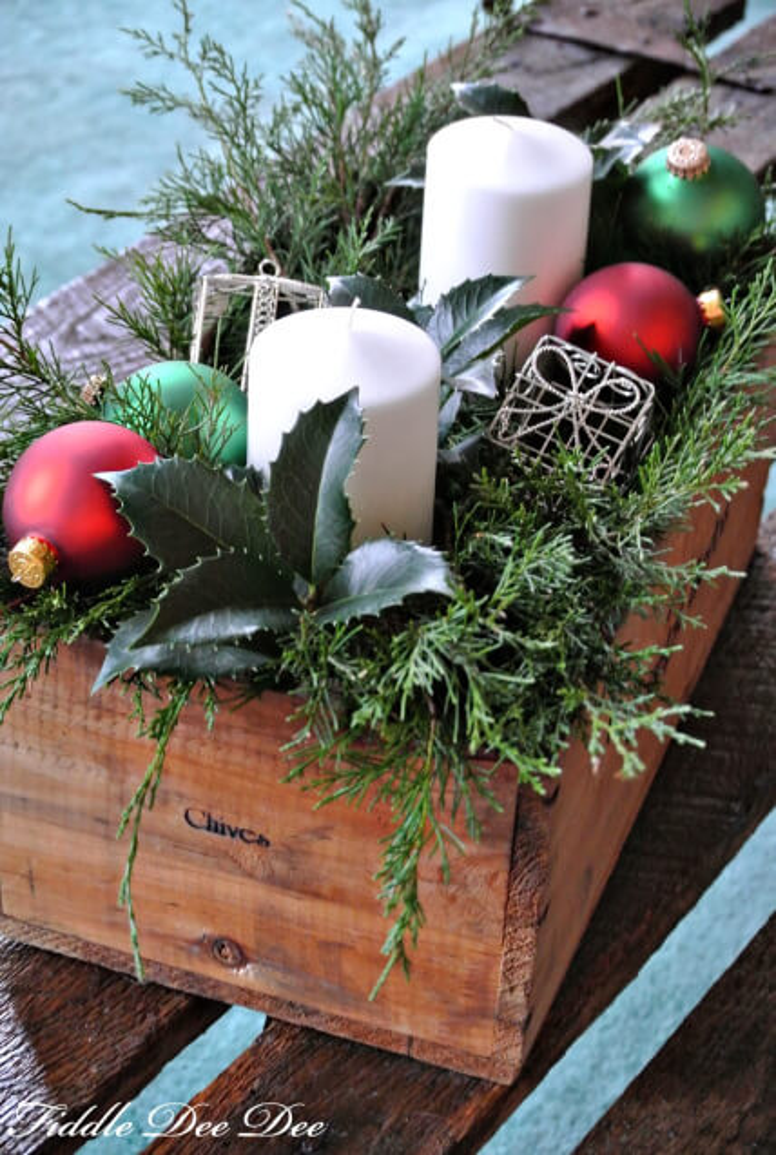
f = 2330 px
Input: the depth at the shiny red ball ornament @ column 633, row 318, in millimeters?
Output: Estimated at 1014mm.
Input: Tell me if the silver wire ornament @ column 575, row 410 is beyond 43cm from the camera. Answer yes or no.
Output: Yes
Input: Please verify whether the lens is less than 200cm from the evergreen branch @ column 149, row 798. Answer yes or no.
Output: Yes
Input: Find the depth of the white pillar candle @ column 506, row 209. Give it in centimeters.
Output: I'd estimate 100.5cm.
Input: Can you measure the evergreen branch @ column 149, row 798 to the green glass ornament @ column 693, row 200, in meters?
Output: Close to 0.396m.
